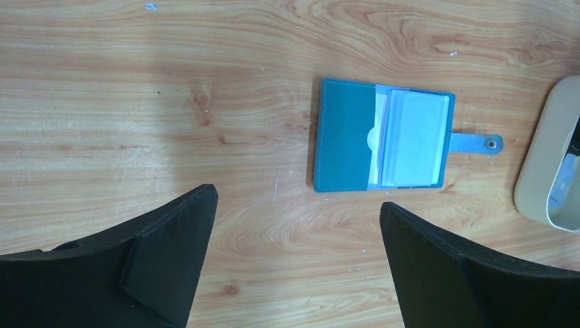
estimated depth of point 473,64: 12.7 inches
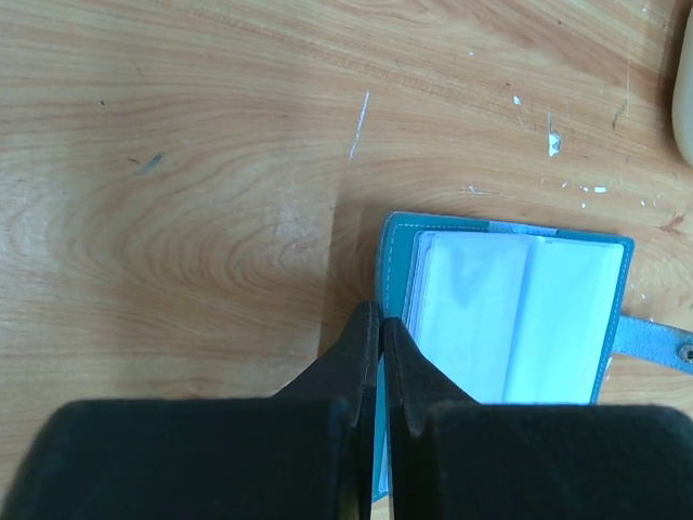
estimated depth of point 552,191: 7.9 inches
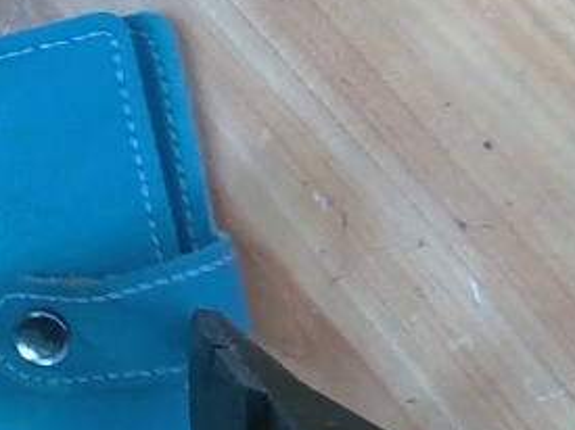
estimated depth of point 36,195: 6.1 inches
